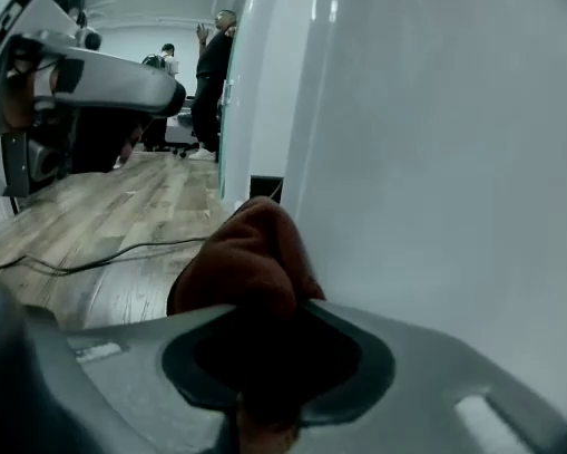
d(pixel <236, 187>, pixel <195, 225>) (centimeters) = 19.6
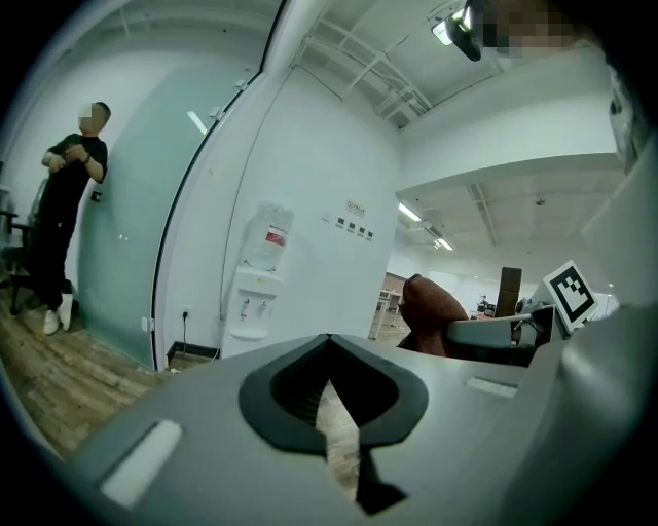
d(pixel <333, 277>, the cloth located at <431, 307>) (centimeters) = 129.6
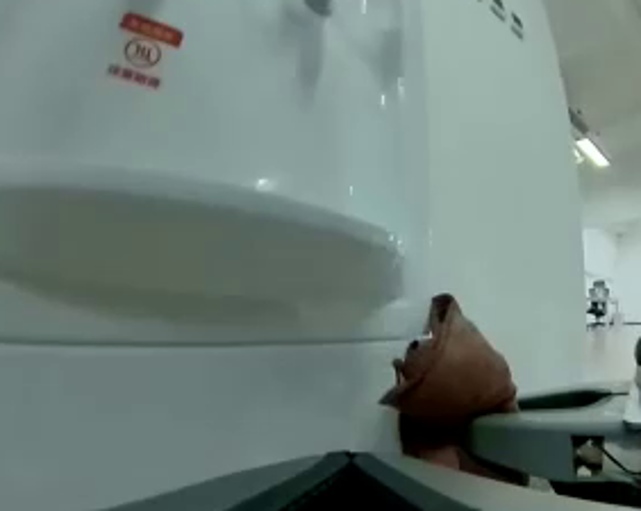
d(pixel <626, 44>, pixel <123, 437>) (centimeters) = 468.6
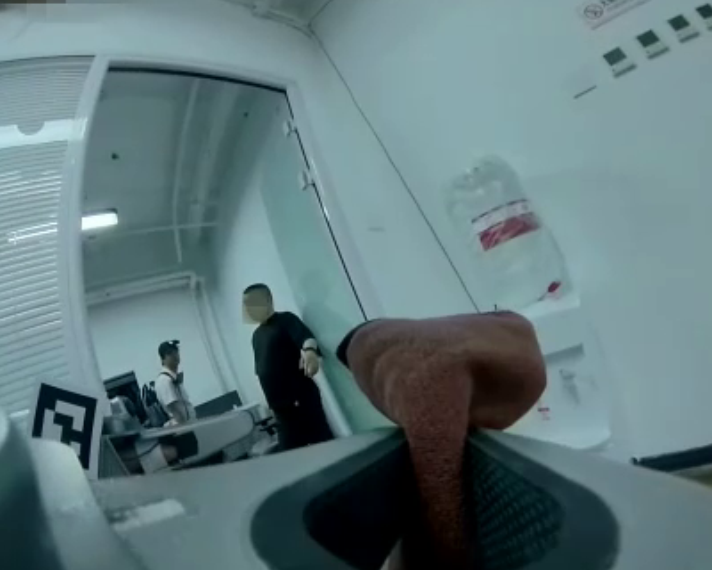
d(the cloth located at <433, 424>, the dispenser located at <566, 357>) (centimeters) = 64.8
